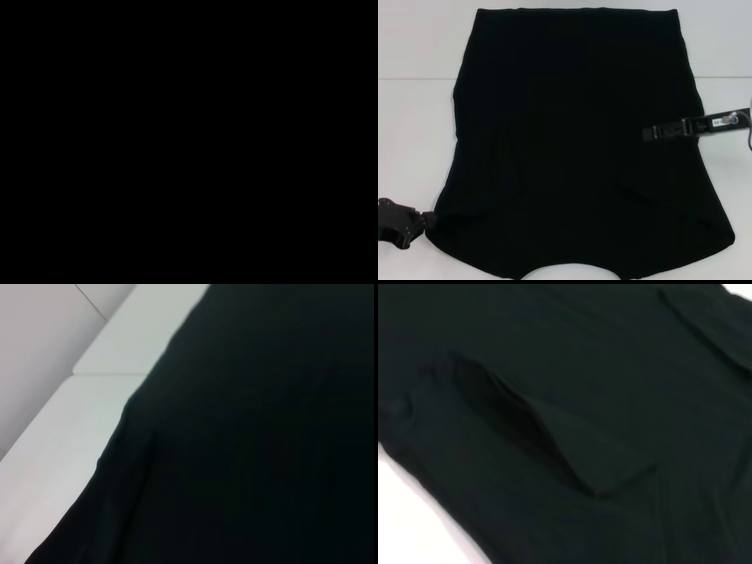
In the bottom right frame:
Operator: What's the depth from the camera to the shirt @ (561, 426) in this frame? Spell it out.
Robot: three hundred fourteen millimetres
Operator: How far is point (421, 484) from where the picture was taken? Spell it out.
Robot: two hundred sixty-two millimetres
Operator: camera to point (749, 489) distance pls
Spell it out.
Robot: three hundred thirteen millimetres
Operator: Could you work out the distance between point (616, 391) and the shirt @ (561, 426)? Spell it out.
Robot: seventy-six millimetres
